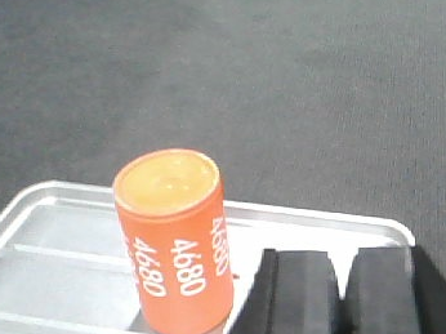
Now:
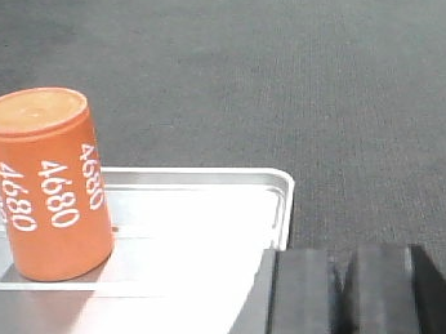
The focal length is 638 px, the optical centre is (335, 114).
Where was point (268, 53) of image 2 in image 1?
[388, 56]
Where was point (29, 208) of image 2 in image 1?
[160, 278]
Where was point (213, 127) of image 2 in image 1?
[330, 151]
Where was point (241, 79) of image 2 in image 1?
[359, 89]
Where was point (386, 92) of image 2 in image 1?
out of view
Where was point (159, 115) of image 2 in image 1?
[276, 131]
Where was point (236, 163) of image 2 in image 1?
[354, 202]
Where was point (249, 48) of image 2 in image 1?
[367, 48]
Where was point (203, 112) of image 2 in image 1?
[320, 131]
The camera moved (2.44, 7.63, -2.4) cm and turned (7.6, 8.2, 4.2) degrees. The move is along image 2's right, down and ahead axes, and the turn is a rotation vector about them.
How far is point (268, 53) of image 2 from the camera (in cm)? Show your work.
Same point in image 1: (388, 56)
Lens distortion: small
With the camera's turn undone = (388, 56) rotated by (-7.6, -8.2, -4.2) degrees = (295, 141)
Shift in y = 141 - 53 = 88 px
Pixels from centre = 141 - 114 = 27 px
Depth = (focal length * move down - pixels from centre * move ahead) / shift = (638 * 7.63 - 27 * (-2.4)) / 88 = (4867.94 - (-64.8)) / 88 = 4932.74 / 88 = 56.1 cm
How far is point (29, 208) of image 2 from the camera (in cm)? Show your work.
Same point in image 1: (160, 278)
Lens distortion: small
With the camera's turn undone = (160, 278) rotated by (-7.6, -8.2, -4.2) degrees = (63, 401)
Shift in y = 401 - 208 = 193 px
Pixels from centre = 401 - 114 = 287 px
Depth = (focal length * move down - pixels from centre * move ahead) / shift = (638 * 7.63 - 287 * (-2.4)) / 193 = (4867.94 - (-688.8)) / 193 = 5556.74 / 193 = 28.8 cm
